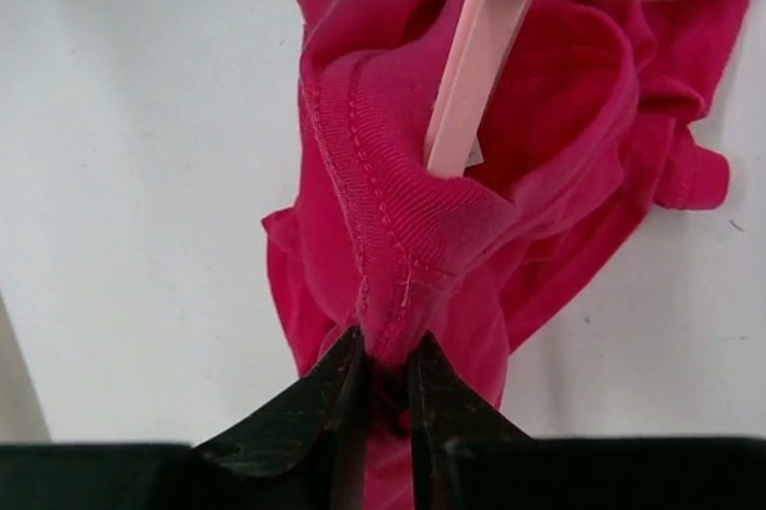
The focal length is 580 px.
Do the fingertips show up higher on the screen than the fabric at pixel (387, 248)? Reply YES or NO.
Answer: NO.
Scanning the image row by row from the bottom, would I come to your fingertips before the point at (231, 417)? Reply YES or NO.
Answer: NO.
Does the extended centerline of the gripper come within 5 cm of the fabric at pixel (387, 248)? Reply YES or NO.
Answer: YES.
